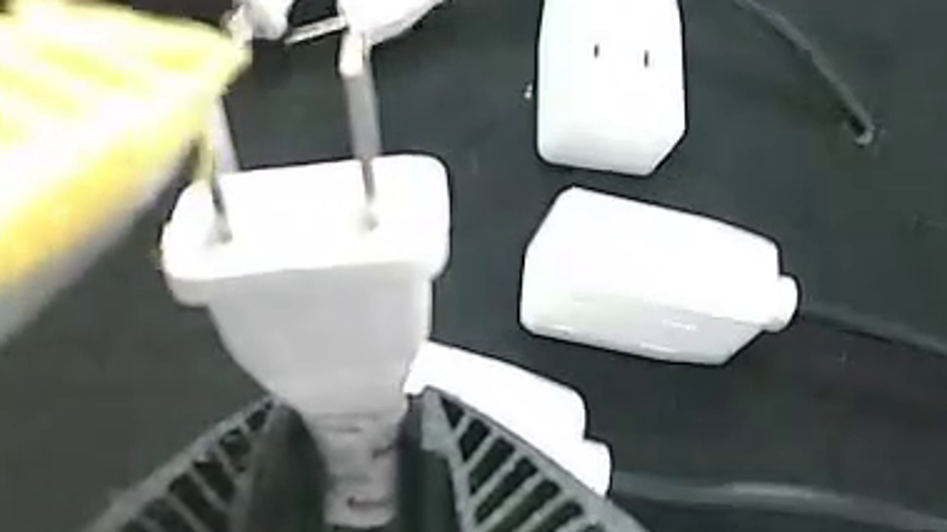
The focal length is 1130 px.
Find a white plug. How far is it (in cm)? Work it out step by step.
Pixel: (610, 51)
Edge pixels: (538, 62), (683, 62)
Size in the image = 683 - 538 = 145 px
Actual size ≈ 3.3 cm
Depth = focal length × actual size / size in the image = 1130 × 3.3 / 145 = 25.7 cm
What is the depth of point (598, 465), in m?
0.224
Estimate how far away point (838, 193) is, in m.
0.275
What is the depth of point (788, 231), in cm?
26.8
